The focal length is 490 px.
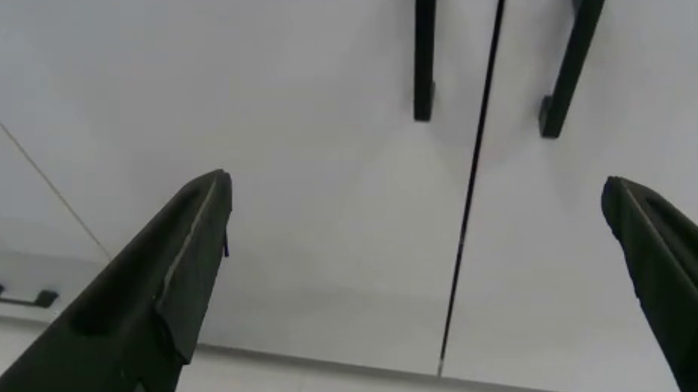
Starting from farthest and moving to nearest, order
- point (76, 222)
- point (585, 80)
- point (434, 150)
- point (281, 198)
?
1. point (76, 222)
2. point (281, 198)
3. point (434, 150)
4. point (585, 80)

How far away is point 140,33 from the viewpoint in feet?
1.043

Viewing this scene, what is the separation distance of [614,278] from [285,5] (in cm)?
36.2

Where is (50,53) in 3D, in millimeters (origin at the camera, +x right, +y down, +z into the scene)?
(-199, -95, 346)

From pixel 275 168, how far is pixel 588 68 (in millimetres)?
238

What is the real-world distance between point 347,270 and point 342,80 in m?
0.240

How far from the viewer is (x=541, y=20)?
0.268 metres

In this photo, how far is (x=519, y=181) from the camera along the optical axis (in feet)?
1.203

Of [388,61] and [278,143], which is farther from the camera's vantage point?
[278,143]

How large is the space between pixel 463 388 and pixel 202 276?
717 mm

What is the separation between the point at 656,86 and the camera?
28.2cm

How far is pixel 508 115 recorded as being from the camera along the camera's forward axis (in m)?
0.322

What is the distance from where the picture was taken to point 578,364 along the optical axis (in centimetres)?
57.0

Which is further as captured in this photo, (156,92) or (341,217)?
(341,217)

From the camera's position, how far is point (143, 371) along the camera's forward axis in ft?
0.266

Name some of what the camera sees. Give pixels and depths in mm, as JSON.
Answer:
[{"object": "white cabinet doors", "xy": [355, 157], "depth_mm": 376}]

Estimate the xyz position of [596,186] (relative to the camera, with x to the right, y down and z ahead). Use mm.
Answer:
(181, -7, 353)

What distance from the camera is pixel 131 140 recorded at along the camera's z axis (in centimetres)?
40.8
